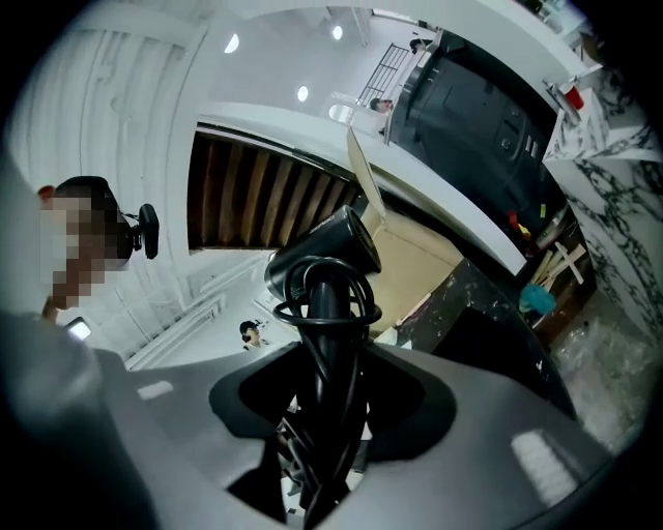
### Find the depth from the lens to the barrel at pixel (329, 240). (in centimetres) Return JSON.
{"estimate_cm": 11.5}

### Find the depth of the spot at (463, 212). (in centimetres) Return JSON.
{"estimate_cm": 51.0}

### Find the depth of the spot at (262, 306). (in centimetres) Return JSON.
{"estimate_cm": 283.2}

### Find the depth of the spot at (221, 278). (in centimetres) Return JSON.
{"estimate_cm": 206.0}

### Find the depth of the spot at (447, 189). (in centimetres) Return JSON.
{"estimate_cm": 50.1}

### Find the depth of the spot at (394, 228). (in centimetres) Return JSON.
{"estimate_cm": 42.1}

